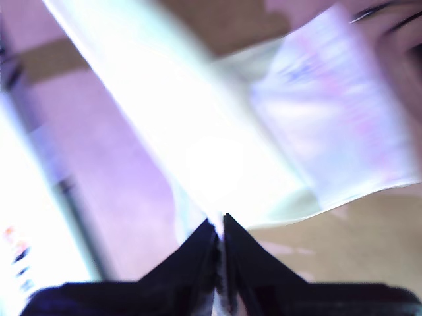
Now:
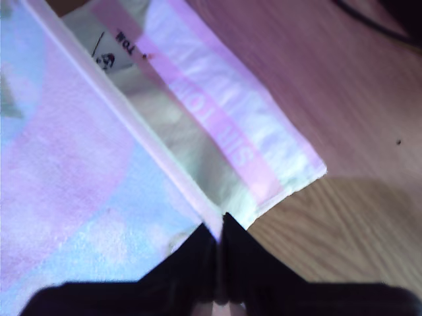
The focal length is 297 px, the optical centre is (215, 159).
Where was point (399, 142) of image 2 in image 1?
out of view
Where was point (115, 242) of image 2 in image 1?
hidden
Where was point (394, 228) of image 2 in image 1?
[411, 263]
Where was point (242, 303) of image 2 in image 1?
on the gripper
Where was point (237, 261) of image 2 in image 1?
on the gripper
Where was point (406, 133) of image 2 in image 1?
out of view
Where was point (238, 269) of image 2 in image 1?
on the gripper
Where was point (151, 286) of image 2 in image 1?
on the gripper
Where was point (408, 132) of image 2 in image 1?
out of view
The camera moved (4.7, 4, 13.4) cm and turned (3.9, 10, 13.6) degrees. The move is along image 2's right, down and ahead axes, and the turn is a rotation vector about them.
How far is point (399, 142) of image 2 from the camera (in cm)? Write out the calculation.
Match in image 1: out of view, so can't triangulate
Estimated depth ≈ 23.1 cm
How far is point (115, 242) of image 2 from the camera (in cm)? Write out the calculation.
Match in image 1: hidden, so can't triangulate
Estimated depth ≈ 19.1 cm
